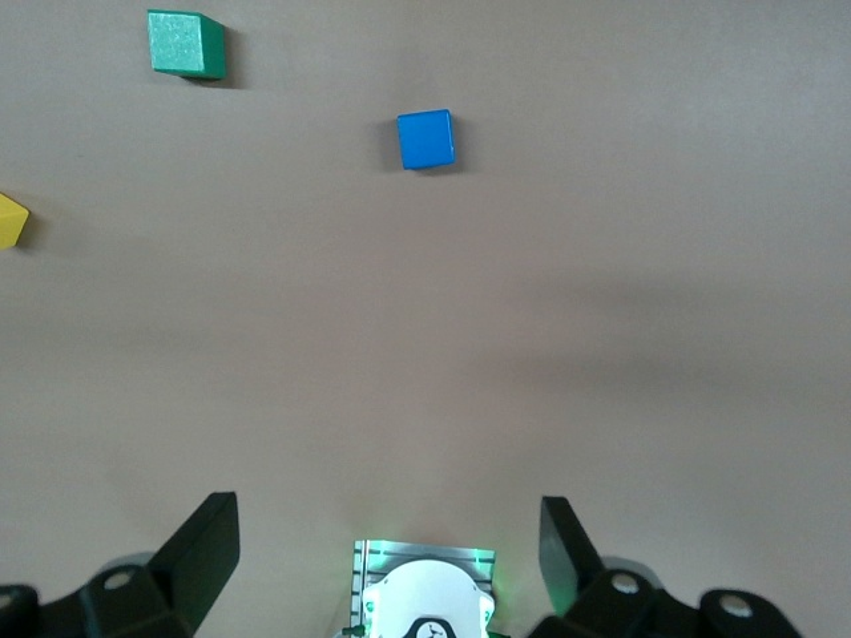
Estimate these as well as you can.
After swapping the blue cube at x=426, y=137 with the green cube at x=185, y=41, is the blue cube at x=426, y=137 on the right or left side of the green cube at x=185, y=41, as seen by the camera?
left
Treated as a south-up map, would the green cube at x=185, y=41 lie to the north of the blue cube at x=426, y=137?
no
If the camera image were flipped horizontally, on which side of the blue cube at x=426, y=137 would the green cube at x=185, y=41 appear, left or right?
right
